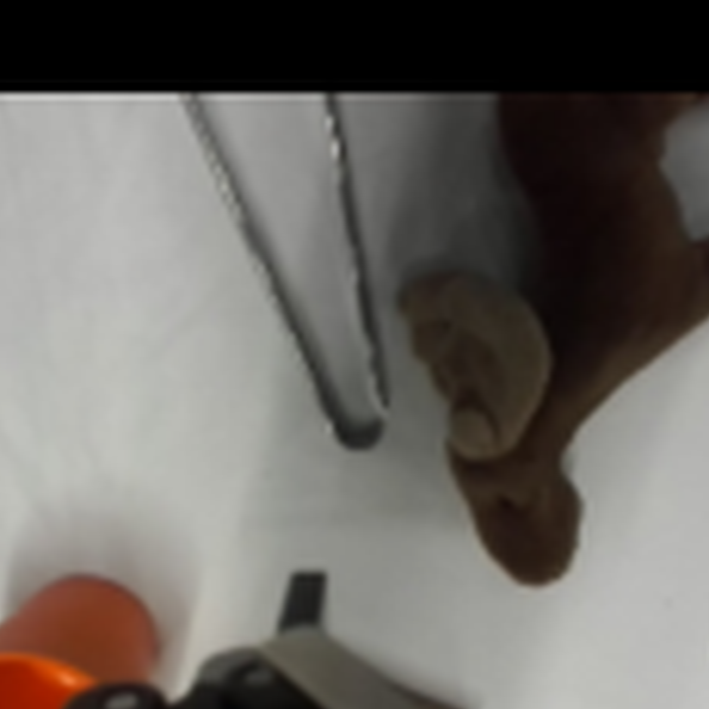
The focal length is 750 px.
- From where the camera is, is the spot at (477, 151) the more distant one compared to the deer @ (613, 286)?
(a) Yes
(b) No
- a
